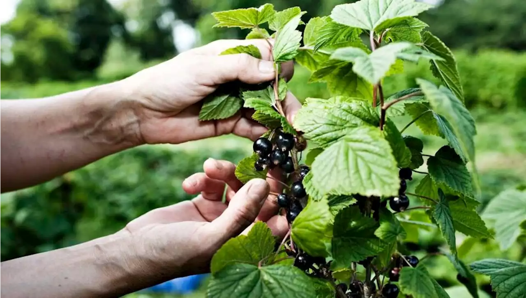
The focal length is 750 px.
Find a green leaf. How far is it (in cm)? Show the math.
Pixel: (357, 165)
Opposite edges: (311, 172), (395, 161)
Size in pixels = √((395 - 311)² + (172 - 161)²) = 85 px
Real size ≈ 7.0 cm
Depth = focal length × real size / size in pixels = 750 × 7.0 / 85 = 61.8 cm
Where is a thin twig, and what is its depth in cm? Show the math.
Pixel: (401, 99)
Opposite edges: (381, 107), (421, 91)
Size in pixels = √((421 - 381)² + (107 - 91)²) = 43 px
Real size ≈ 3.7 cm
Depth = focal length × real size / size in pixels = 750 × 3.7 / 43 = 64.5 cm
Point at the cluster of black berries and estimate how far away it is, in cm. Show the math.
Pixel: (275, 153)
Opposite edges: (254, 164), (293, 147)
Size in pixels = √((293 - 254)² + (164 - 147)²) = 43 px
Real size ≈ 4.3 cm
Depth = focal length × real size / size in pixels = 750 × 4.3 / 43 = 75.0 cm
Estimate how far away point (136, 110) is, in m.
1.019
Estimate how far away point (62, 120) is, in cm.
109.1
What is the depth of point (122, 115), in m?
1.038
